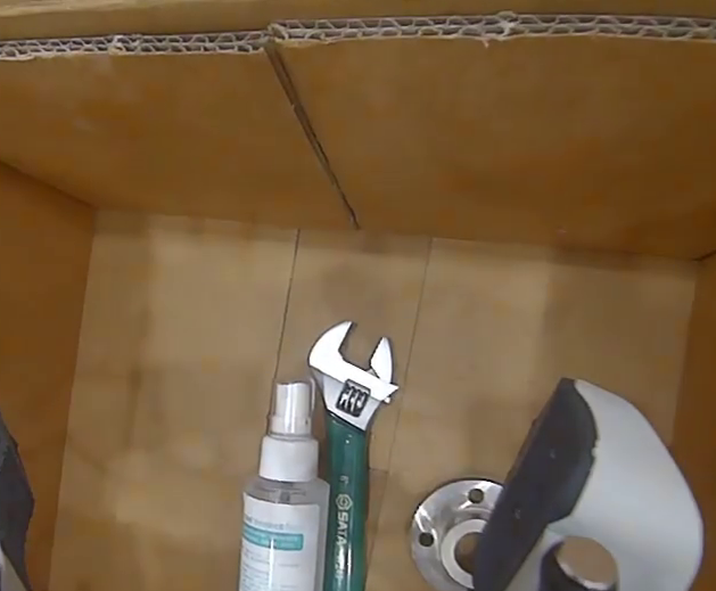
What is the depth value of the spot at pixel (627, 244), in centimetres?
23.4 cm

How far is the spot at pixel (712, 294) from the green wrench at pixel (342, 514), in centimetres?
17.4 cm

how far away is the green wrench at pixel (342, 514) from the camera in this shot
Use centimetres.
23.9 cm

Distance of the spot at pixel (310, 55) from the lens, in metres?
0.129 m

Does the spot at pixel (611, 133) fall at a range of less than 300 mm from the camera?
Yes

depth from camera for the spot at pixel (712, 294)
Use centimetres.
22.5 cm

